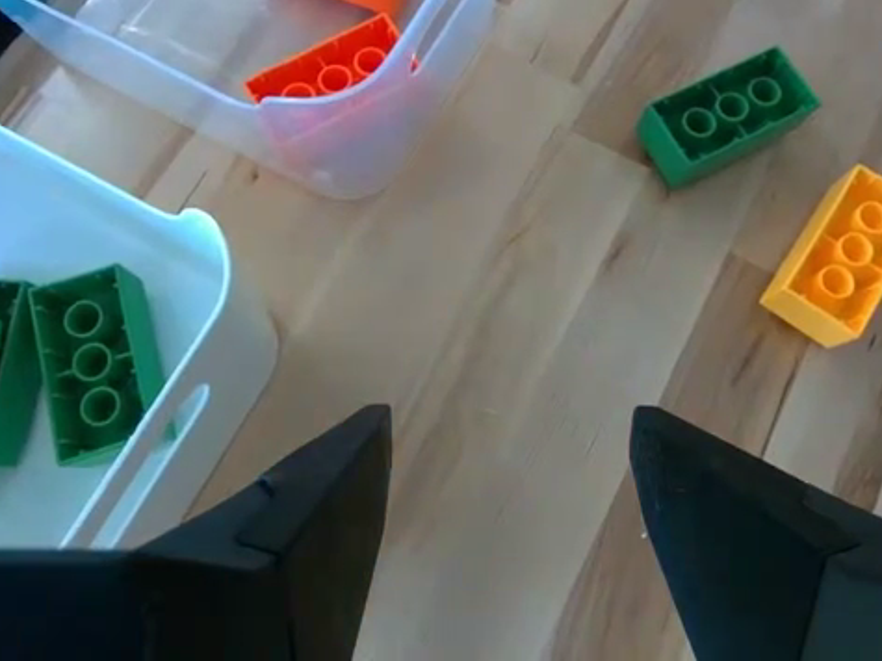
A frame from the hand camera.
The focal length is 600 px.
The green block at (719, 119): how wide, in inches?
My estimate is 1.3 inches.
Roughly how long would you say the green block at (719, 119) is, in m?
It's about 0.067 metres long.
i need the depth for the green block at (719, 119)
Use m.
That's 0.239 metres.
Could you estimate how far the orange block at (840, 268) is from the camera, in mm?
Roughly 223 millimetres.
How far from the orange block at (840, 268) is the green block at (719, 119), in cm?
My estimate is 7.4 centimetres.
